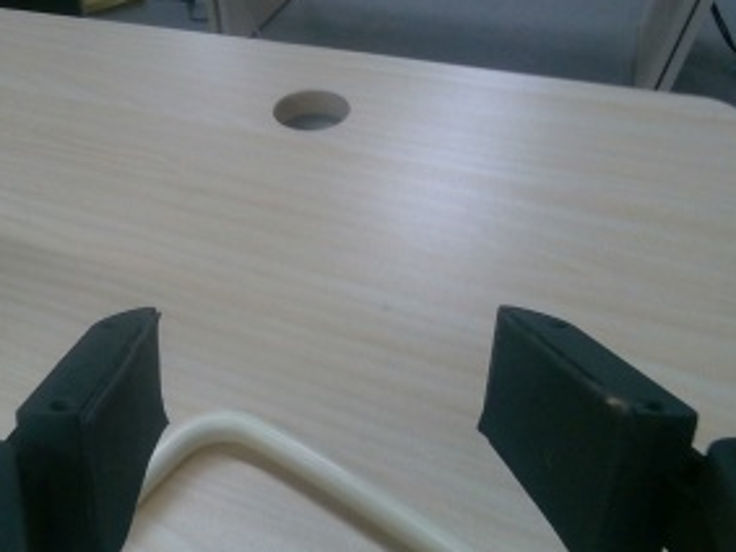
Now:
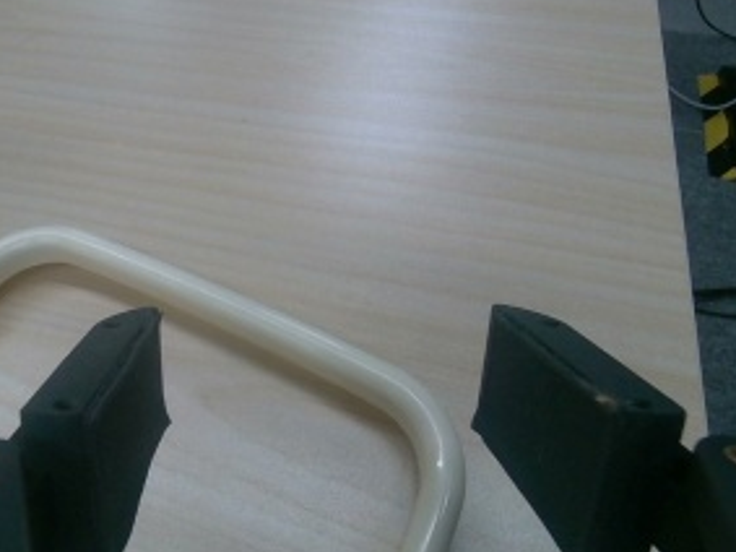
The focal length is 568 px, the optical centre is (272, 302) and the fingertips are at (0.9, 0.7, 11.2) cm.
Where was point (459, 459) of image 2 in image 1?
out of view
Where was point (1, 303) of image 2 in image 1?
[183, 472]
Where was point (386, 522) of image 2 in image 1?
out of view
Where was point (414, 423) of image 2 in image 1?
out of view
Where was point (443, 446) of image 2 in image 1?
out of view
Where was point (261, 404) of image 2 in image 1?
out of view
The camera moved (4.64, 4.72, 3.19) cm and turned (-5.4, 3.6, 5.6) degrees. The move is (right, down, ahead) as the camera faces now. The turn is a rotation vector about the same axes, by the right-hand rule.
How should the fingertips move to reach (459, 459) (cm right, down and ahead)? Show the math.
In image 1: out of view, so can't triangulate
Estimated depth ≈ 13.9 cm
Right of the camera = (x - centre x) × depth / focal length = (459 - 272) × 13.9 / 568 = 4.6 cm
Down from the camera = (y - centre y) × depth / focal length = (459 - 302) × 13.9 / 568 = 3.8 cm
From the fingertips = (right, down, depth) - fingertips = (4.6, 3.8, 13.9) - (0.9, 0.7, 11.2) = (3.7, 3.1, 2.7) cm
Is that point where the fingertips would close? no
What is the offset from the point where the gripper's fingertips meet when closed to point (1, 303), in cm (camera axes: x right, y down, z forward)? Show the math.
In image 1: (183, 472)
Lens distortion: small
With the camera's turn undone = (183, 472) rotated by (5.4, -3.6, -5.6) degrees = (163, 426)
Disparity in x = 163 - 1 = 162 px
Pixels from centre = 163 - 272 = -109 px
Depth = (focal length × move right - pixels from centre × move ahead) / disparity = (568 × 4.64 - (-109) × 3.19) / 162 = (2635.52 - (-347.71)) / 162 = 2983.23 / 162 = 18.4 cm
Right of the camera = (x - centre x) × depth / focal length = (1 - 272) × 18.4 / 568 = -8.8 cm
Down from the camera = (y - centre y) × depth / focal length = (303 - 302) × 18.4 / 568 = 0.0 cm
From the fingertips = (right, down, depth) - fingertips = (-8.8, 0.0, 18.4) - (0.9, 0.7, 11.2) = (-9.7, -0.7, 7.2) cm
Is that point where the fingertips would close? no
